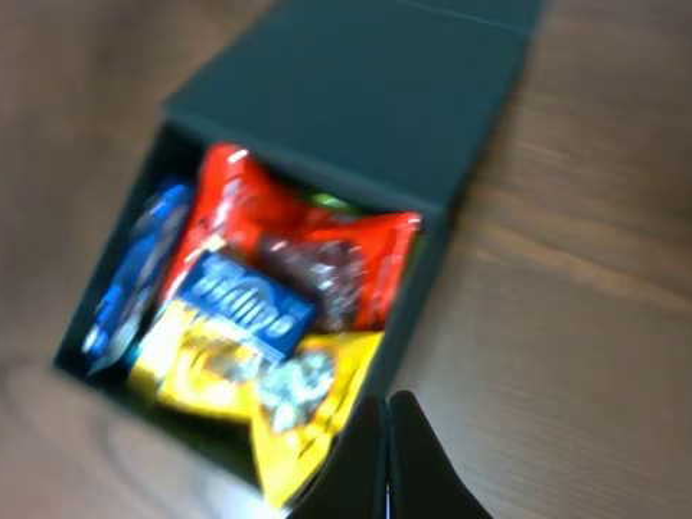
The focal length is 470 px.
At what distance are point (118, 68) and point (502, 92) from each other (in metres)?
0.34

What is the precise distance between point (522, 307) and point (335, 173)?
0.15m

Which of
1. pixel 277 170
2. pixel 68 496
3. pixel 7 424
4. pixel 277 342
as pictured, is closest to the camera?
pixel 277 342

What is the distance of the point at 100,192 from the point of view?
420mm

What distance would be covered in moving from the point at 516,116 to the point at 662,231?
0.13 meters

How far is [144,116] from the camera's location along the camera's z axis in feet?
1.37

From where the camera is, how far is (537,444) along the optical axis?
297mm

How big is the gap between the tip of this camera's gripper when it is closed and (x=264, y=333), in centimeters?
18.7

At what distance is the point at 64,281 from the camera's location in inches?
16.41

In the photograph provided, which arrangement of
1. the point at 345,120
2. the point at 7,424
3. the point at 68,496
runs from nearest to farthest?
the point at 345,120
the point at 68,496
the point at 7,424

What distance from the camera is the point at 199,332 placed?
29.6 cm

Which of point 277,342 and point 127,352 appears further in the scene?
point 127,352

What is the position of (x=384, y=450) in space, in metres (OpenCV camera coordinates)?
(0.006, 0.029, 0.072)

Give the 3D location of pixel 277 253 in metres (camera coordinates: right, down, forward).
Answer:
(-0.041, -0.004, 0.291)

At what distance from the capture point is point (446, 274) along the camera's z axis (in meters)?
0.33

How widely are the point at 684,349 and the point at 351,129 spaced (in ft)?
0.83

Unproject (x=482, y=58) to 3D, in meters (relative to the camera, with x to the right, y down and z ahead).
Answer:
(0.096, -0.142, 0.322)

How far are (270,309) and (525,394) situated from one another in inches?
6.93

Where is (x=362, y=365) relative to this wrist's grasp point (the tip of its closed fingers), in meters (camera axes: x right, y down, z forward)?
(0.003, 0.027, 0.175)

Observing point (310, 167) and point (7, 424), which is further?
point (7, 424)

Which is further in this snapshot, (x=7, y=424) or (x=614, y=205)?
(x=7, y=424)

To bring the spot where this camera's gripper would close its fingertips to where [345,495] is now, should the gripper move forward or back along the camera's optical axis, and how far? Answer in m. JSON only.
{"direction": "back", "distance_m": 0.034}

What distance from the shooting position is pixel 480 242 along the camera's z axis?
325 millimetres

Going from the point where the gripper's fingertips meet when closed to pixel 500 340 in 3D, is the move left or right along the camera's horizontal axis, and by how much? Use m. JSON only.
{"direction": "right", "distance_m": 0.099}

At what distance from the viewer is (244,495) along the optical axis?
1.137 feet

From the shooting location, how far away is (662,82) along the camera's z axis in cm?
30.6

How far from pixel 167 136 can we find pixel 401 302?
0.20m
